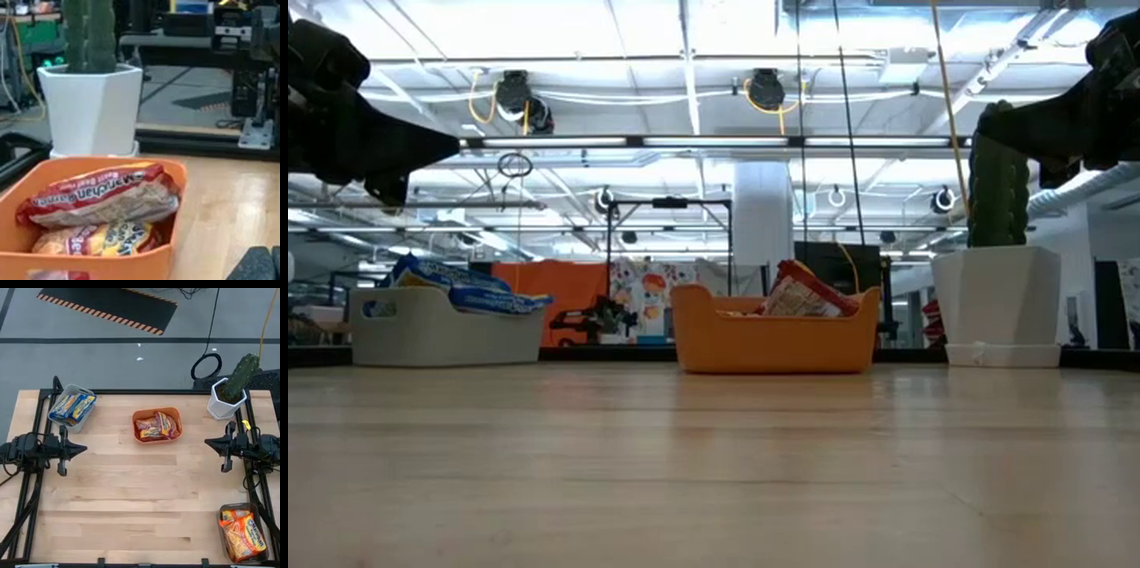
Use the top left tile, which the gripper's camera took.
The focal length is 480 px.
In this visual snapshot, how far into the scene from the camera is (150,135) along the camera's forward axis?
2.737 feet

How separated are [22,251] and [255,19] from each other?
1.166ft

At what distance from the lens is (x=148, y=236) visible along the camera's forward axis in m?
0.405

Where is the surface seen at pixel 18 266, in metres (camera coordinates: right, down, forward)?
(-0.077, 0.082, 0.318)

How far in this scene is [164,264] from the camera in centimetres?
32.5

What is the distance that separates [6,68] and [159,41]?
419.2 cm

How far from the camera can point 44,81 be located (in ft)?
2.178

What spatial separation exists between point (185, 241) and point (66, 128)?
0.261 meters

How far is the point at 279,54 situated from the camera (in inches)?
20.74

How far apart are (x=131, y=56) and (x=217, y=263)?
0.832m

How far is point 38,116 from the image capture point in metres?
4.724

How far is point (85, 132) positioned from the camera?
2.184 feet

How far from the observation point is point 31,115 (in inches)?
188.91

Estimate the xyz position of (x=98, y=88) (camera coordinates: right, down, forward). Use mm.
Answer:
(-49, -65, 645)

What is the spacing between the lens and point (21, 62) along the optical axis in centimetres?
505.7

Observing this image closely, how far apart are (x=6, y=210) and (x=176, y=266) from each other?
15.6 centimetres

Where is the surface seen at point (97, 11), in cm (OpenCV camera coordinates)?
(-5.2, -16.9, 67.3)
